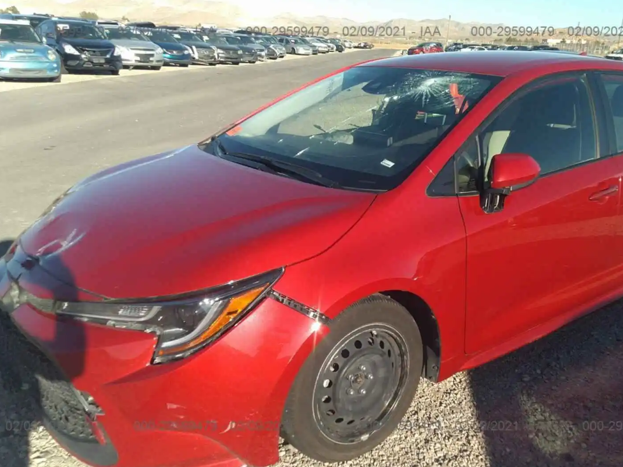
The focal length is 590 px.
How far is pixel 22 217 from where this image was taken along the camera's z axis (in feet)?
18.9

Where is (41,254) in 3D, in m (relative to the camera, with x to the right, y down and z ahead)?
(-1.15, 0.09, 2.61)

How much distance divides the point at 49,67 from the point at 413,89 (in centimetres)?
1690

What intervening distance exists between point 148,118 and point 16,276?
10.4 m

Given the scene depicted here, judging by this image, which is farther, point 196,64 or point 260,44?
point 260,44

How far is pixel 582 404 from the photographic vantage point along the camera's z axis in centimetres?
307

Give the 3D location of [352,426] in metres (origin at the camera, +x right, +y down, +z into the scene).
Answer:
(0.18, 0.85, 2.58)

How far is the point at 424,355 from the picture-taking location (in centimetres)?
283

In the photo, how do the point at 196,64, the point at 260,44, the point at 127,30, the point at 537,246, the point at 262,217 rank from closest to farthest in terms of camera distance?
the point at 262,217 < the point at 537,246 < the point at 127,30 < the point at 196,64 < the point at 260,44

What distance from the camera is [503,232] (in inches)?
111

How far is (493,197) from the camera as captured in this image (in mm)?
2773

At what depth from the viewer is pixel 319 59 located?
42137mm

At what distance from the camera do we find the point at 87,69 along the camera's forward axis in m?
21.0

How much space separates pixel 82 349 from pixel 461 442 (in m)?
1.78

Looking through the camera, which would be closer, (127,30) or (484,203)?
(484,203)

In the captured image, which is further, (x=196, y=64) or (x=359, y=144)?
(x=196, y=64)

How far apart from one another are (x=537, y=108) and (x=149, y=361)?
235 cm

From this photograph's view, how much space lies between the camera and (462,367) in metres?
2.88

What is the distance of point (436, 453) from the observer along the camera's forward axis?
8.99ft

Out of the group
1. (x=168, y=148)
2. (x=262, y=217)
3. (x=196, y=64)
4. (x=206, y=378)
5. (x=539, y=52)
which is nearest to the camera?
(x=206, y=378)

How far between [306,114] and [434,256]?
4.96 feet

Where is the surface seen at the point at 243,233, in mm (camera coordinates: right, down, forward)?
(-269, 0, 2393)

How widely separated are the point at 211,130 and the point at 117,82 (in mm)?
9737
